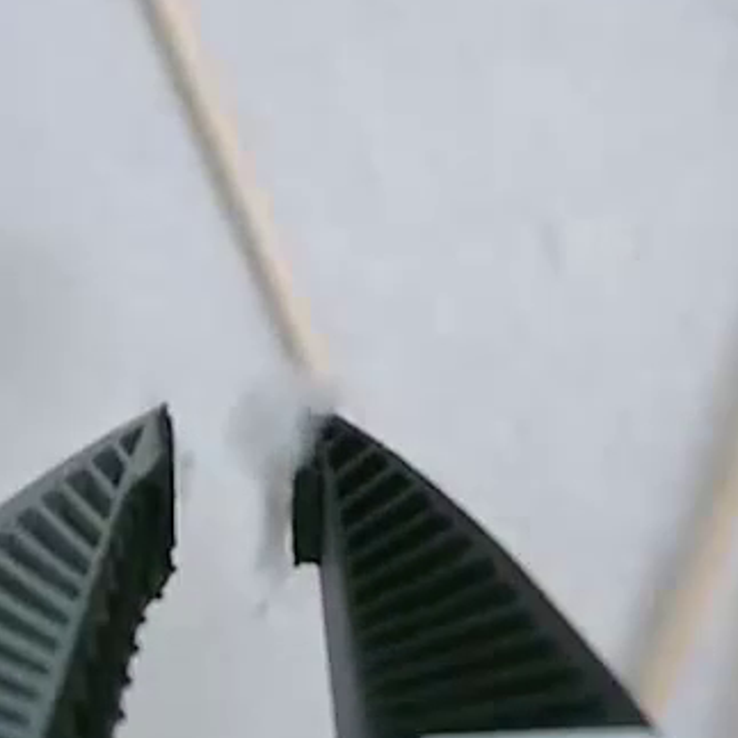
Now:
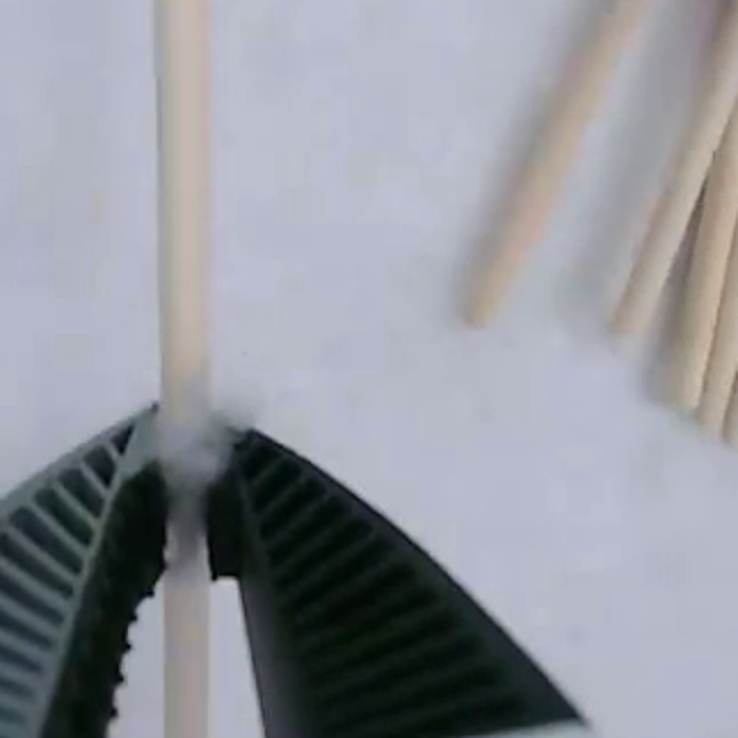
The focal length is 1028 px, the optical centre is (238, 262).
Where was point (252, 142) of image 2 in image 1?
hidden
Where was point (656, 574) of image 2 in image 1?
out of view
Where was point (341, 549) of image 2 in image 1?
on the gripper
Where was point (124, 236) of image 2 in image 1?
[304, 649]
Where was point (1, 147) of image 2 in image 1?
[201, 564]
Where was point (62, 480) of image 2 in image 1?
on the gripper
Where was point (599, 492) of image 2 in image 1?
out of view
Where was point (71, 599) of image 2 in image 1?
on the gripper
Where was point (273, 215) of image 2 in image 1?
hidden
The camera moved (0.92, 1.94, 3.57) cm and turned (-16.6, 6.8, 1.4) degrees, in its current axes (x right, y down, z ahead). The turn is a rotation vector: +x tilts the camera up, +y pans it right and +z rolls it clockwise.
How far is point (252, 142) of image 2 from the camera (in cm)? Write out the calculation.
Same point in image 1: hidden, so can't triangulate
Estimated depth: about 17.7 cm
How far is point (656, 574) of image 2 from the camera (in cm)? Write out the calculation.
Same point in image 1: out of view, so can't triangulate
Estimated depth: about 20.7 cm
